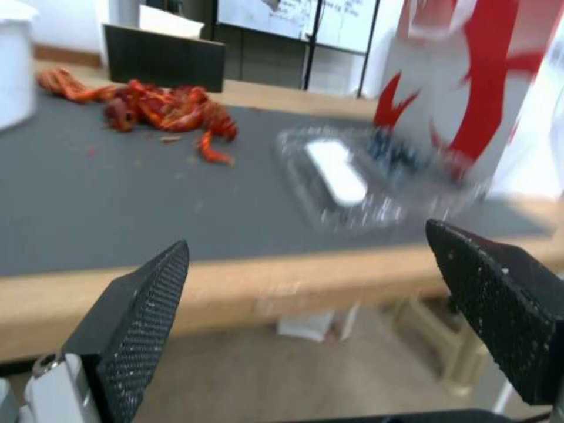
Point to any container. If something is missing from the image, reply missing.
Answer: (317, 212)
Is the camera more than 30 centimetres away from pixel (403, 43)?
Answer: Yes.
